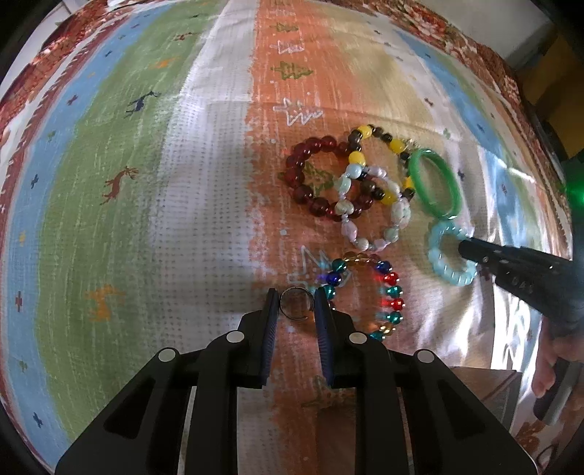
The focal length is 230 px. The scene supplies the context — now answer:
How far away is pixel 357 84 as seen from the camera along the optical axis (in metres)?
0.198

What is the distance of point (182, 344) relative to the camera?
0.348 feet

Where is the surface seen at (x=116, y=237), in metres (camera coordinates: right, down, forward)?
(-0.115, -0.002, 0.110)

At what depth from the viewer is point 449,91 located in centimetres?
26.3

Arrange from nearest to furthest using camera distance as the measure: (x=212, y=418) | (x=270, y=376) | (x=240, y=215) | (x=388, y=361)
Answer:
1. (x=212, y=418)
2. (x=388, y=361)
3. (x=270, y=376)
4. (x=240, y=215)

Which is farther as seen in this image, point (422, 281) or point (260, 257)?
point (422, 281)

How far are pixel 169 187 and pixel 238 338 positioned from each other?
0.106 m

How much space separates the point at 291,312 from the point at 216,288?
0.150 ft

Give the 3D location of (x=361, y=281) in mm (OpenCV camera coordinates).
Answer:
(43, 26, 143)

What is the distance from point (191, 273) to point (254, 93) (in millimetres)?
159

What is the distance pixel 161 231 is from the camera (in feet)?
0.390

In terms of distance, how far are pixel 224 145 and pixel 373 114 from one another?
145 millimetres

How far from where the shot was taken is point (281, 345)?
0.121 meters

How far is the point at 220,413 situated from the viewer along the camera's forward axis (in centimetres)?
4.4

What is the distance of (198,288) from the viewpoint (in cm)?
11.6

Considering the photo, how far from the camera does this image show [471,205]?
7.50 inches

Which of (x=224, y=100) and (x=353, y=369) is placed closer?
(x=353, y=369)
